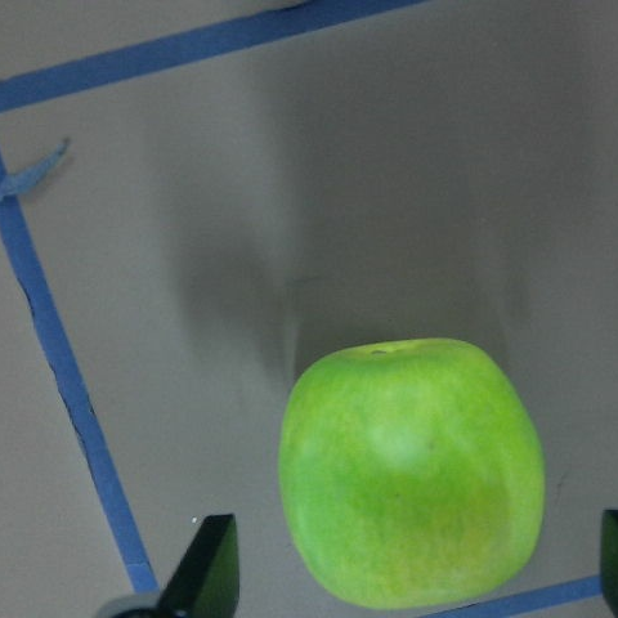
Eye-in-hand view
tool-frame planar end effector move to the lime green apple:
Left: 0.001 meters / up: 0.018 meters
